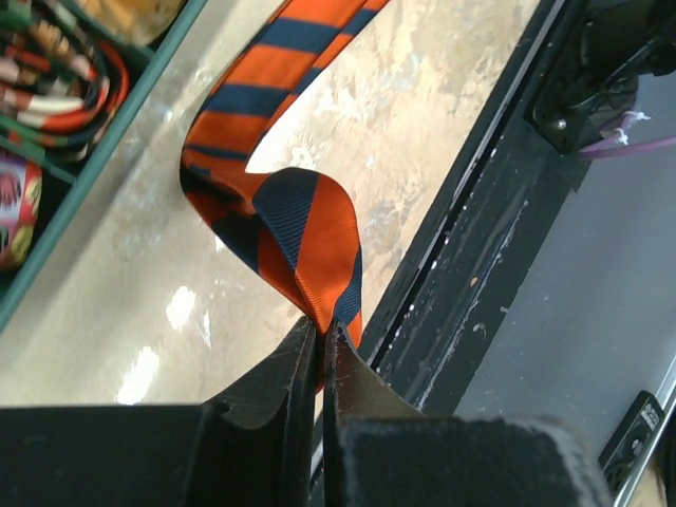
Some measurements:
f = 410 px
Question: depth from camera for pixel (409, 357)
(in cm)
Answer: Approx. 37cm

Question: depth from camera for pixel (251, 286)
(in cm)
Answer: Approx. 29cm

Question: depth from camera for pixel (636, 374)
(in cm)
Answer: Approx. 57cm

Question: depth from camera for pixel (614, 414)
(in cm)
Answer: Approx. 56cm

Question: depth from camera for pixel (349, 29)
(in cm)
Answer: Approx. 28cm

